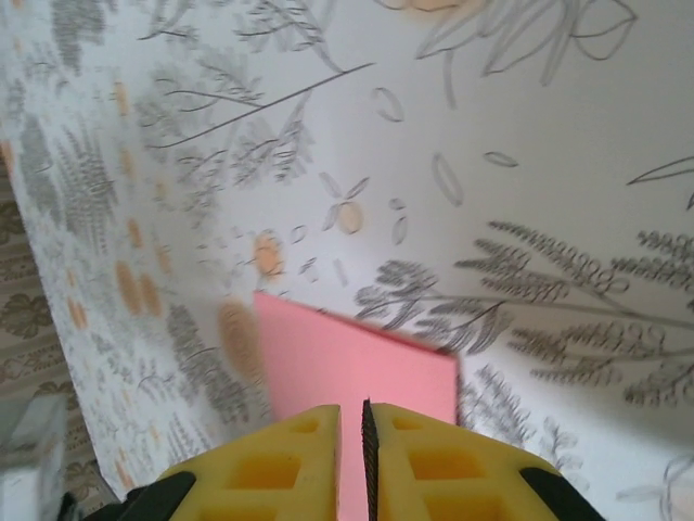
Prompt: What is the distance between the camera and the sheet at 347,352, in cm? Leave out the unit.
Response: 14.1

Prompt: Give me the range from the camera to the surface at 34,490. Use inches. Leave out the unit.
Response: 5.1

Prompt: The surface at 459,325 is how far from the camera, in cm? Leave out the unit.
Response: 10.7

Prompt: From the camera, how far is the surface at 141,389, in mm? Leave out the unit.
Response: 337

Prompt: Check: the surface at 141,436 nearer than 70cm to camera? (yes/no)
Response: yes

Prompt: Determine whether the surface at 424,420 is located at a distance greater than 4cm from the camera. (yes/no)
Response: yes

